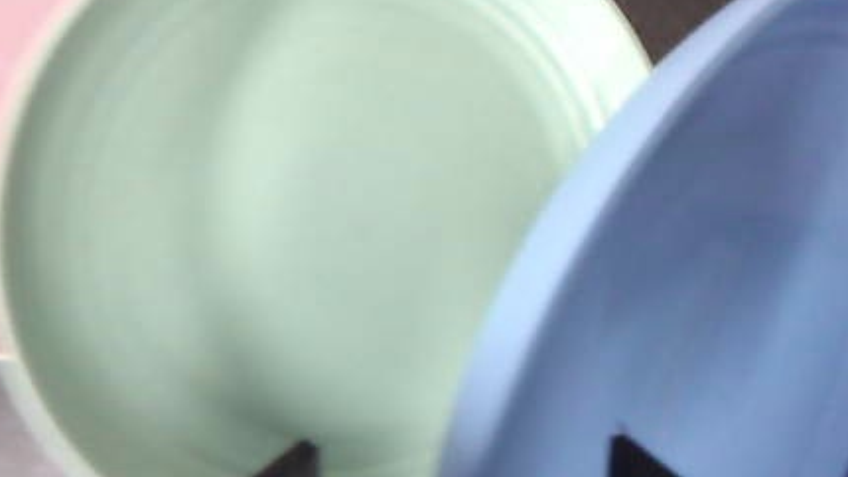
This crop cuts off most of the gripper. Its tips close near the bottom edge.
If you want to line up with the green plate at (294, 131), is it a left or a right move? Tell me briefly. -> Left for the green plate at (294, 131).
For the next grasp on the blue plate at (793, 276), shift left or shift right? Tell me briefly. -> Confirmed: right.
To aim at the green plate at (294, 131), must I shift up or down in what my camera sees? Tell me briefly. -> Move the hand up.
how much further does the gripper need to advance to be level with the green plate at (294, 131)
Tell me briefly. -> Estimated 158 millimeters.
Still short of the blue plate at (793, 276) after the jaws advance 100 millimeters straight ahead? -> no
